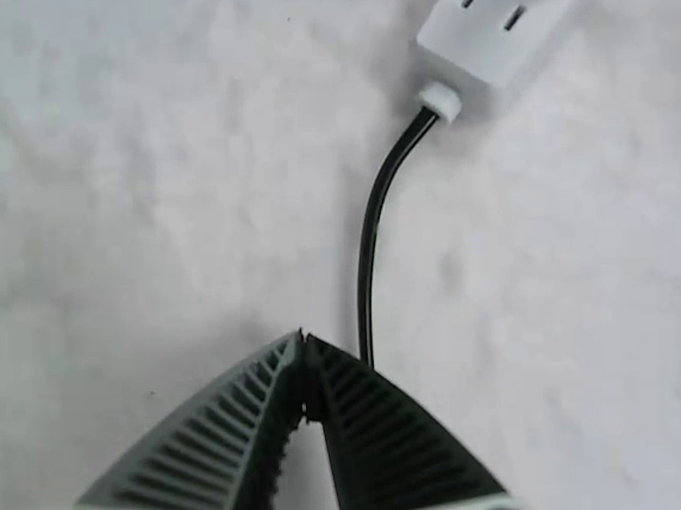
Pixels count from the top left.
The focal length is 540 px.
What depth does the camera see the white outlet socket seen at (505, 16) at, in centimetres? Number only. 12
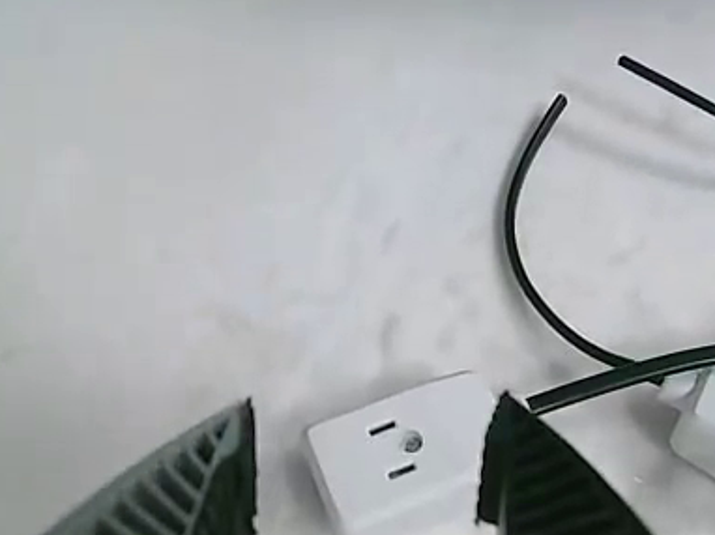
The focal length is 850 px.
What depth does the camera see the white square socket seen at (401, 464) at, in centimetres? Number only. 18
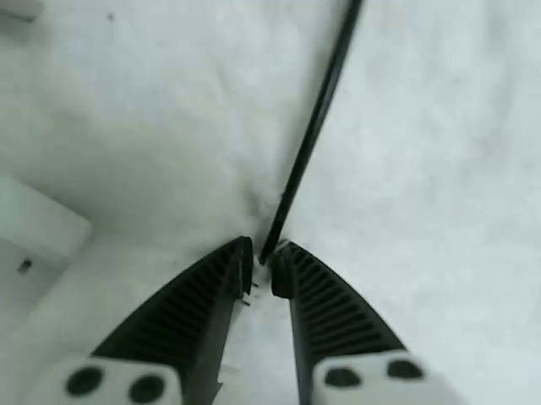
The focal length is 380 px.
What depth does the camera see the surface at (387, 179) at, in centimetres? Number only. 13
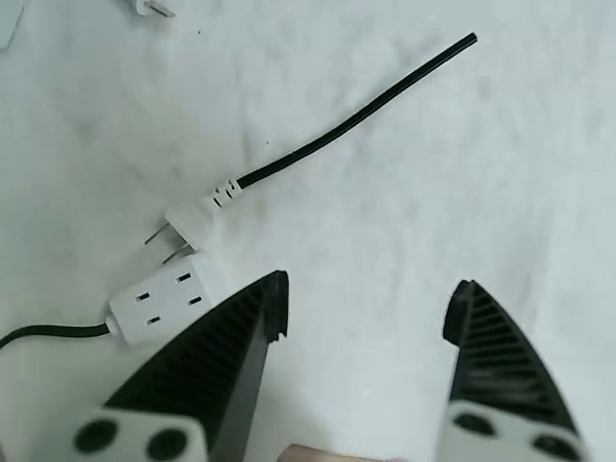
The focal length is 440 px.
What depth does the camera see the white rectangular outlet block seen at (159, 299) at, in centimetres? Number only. 22
